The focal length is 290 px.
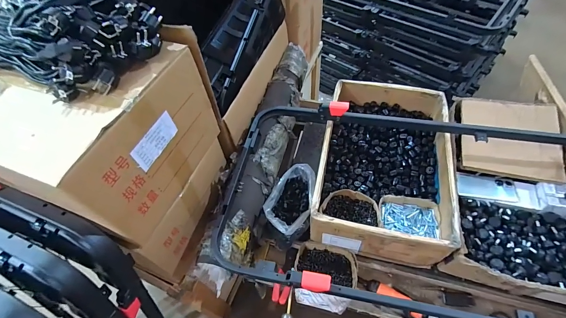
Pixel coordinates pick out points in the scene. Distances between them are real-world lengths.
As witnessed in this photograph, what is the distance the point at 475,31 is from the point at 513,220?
2.731ft

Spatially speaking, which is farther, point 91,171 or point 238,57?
point 238,57

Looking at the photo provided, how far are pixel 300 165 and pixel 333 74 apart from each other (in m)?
1.35

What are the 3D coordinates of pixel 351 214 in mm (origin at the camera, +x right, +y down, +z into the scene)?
(197, 158, 821)

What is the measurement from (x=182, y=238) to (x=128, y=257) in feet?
0.49

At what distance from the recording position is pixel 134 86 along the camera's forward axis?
50.1 cm

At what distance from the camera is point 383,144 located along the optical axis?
931mm

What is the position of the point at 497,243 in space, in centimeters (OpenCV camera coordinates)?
(55.4, 21.8, 73.8)

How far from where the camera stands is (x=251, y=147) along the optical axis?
787 millimetres

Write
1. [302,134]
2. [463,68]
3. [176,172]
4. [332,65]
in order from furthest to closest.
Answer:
[332,65], [463,68], [302,134], [176,172]

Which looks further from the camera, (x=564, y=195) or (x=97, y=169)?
(x=564, y=195)

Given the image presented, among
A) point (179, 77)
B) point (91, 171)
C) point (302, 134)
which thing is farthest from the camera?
point (302, 134)

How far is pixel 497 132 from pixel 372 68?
1.00 metres

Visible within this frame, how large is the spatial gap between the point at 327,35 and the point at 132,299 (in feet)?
6.33

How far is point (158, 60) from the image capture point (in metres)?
0.55

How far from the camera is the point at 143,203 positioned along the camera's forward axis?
0.56m

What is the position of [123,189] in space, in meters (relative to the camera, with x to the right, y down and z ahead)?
(-0.282, 0.053, 0.505)

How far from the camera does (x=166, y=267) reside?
2.363ft

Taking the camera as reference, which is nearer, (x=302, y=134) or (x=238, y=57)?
(x=238, y=57)

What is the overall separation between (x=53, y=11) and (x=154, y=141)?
0.25 meters

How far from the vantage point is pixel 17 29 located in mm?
483

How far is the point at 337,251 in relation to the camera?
2.568ft

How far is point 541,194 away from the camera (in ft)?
2.59
